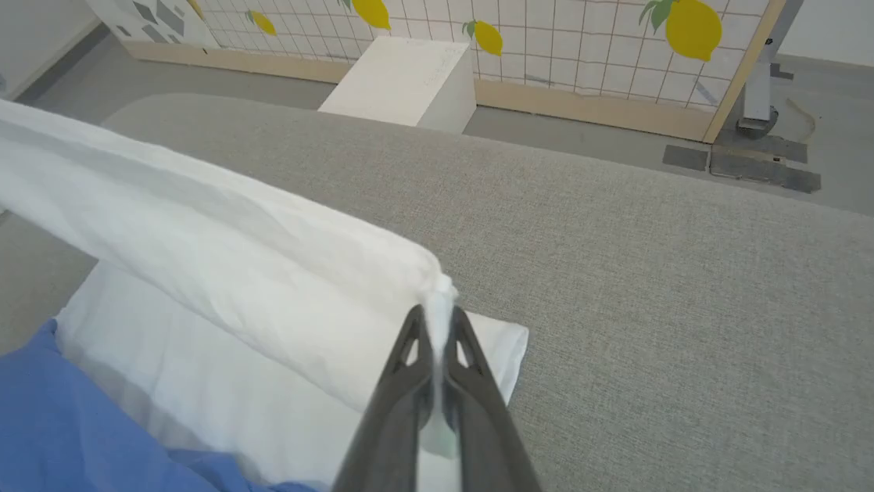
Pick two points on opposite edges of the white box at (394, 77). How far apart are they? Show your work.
Real span ≈ 26.8 cm
Opposite edges: (349, 71), (474, 90)
Span in the image = √((474 - 349)² + (90 - 71)²) = 126 px
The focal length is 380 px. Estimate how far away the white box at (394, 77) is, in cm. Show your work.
Distance from the camera = focal length × real span / span in the image = 380 × 26.8 / 126 = 80.8 cm
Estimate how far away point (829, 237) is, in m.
0.23
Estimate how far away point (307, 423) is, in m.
0.22
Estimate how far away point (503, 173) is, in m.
0.30
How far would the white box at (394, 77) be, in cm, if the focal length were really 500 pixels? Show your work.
Distance from the camera = focal length × real span / span in the image = 500 × 26.8 / 126 = 106.3 cm
